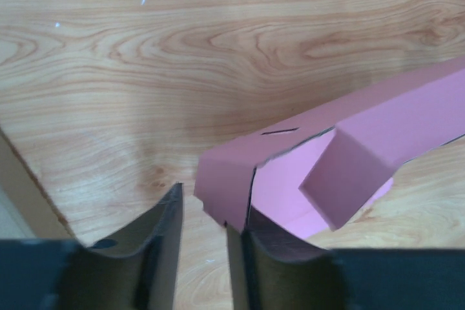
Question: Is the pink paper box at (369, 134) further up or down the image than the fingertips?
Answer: In the image, the pink paper box at (369, 134) appears further up.

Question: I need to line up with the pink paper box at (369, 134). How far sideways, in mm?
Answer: About 53 mm right.

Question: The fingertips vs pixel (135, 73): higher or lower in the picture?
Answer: The fingertips are lower in the picture.

